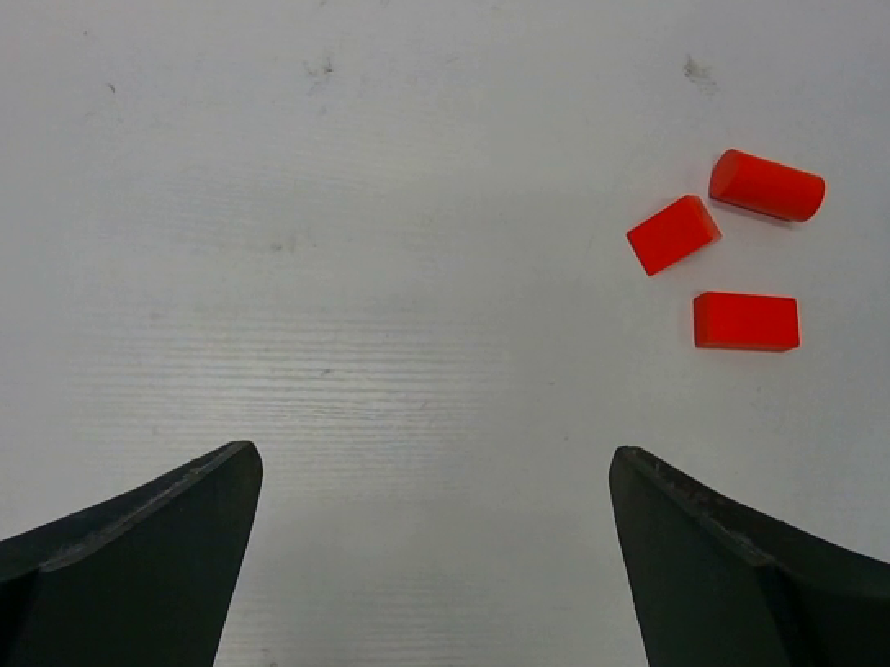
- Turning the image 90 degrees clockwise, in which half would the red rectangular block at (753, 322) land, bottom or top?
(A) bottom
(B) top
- A
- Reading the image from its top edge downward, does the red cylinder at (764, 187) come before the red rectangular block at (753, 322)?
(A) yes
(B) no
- A
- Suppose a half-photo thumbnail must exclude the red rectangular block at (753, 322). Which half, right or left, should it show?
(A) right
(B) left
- B
